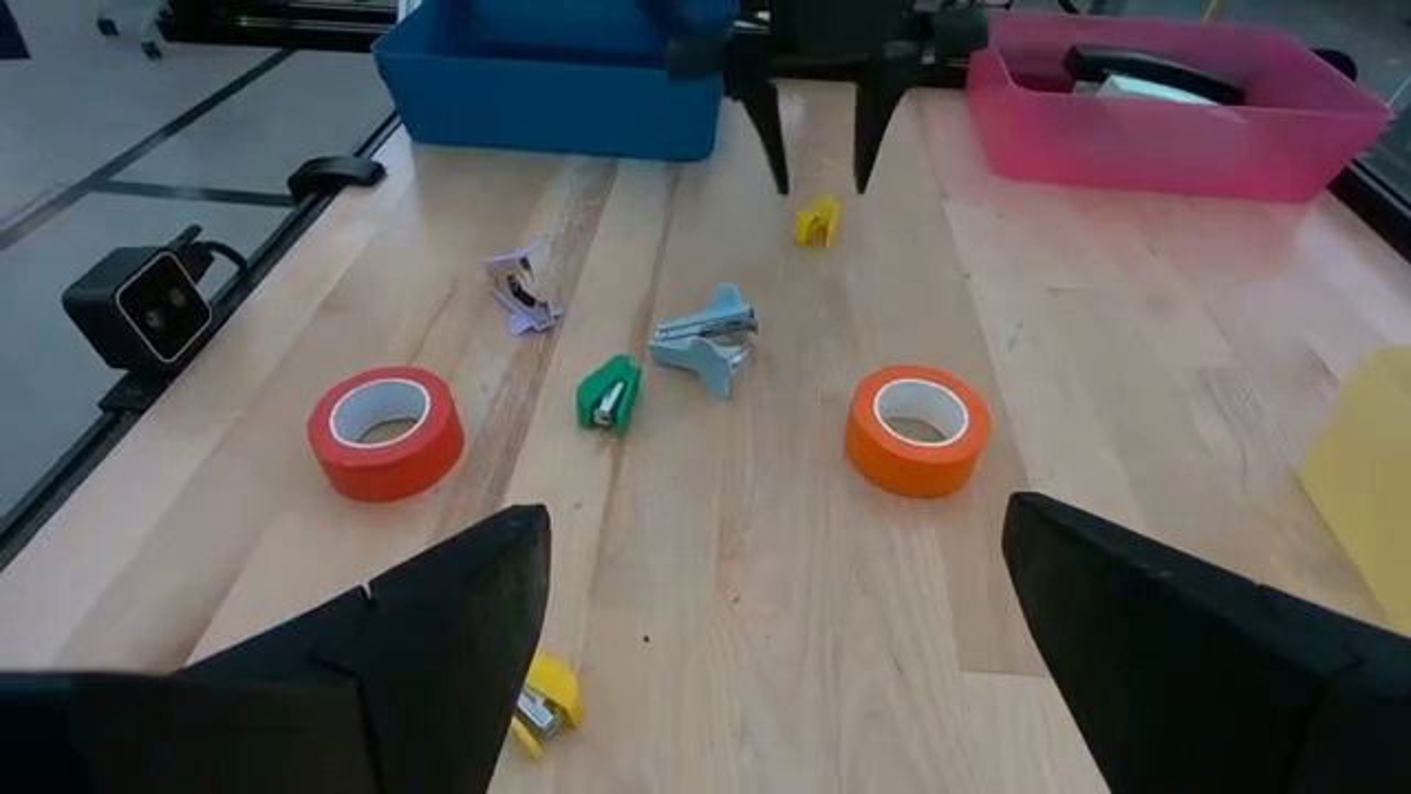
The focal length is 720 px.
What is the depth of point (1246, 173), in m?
0.51
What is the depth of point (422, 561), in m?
0.08
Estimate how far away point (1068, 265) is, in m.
0.45
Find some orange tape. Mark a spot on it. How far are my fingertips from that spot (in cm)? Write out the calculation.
Where the fingertips would meet: pixel (778, 522), depth ≈ 10.9 cm
Orange tape: pixel (913, 466), depth ≈ 30.5 cm
Forward = object depth − fingertip depth = 30.5 − 10.9 = 19.6 cm
Right of the fingertips ≈ 7.7 cm
Down from the fingertips ≈ 0.9 cm
Distance = √(forward² + right² + down²) = √(19.6² + 7.7² + 0.9²) = 21.1 cm
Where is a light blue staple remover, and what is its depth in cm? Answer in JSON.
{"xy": [697, 342], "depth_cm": 35.0}
